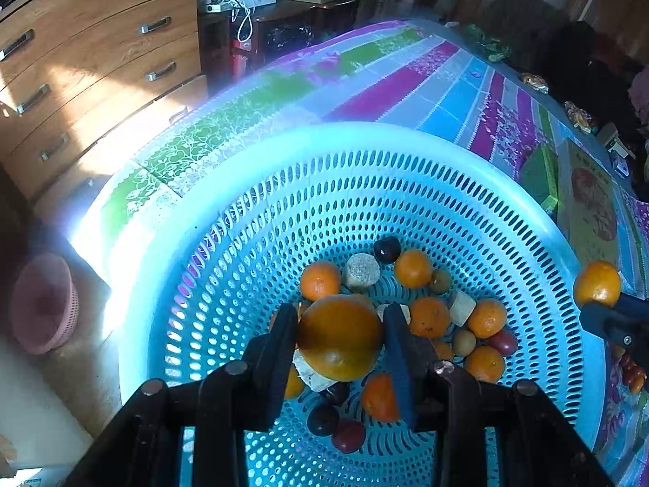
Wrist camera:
Along the viewing direction, how far away is the blue perforated basket? It's 22.4 cm away.
Please work out how wide the gathered fruit seen at (341, 336) is. I'd say 3.4 cm.
Estimate how far the orange seen at (486, 320) lies from the gathered fruit seen at (341, 336) in the physical scene. It comes to 19.4 cm.
Tell me the distance from the camera to the orange seen at (486, 320). That's 23.4 cm.
